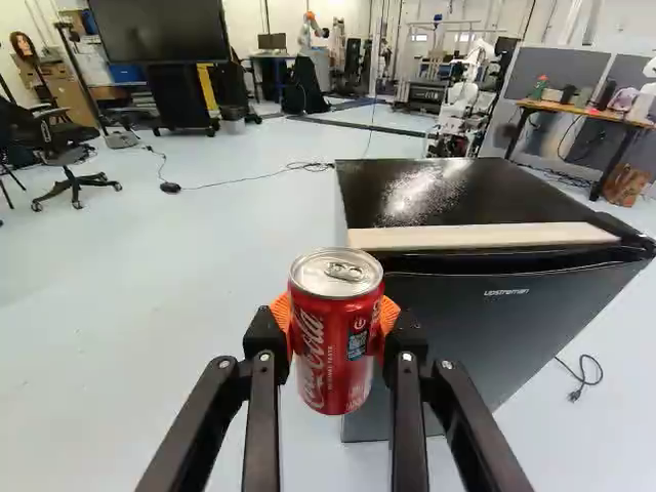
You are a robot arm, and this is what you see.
Pixel column 80, row 98 sits 3.64m from the camera.
distance from the office chair @ column 58, row 136 to pixel column 282, row 182 is roughly 1.67m
From the camera's viewpoint, the closer of the office chair @ column 58, row 136 and the pale strip @ column 482, row 236 is the pale strip.
Pixel column 282, row 182 appears at a camera distance of 2.47m.
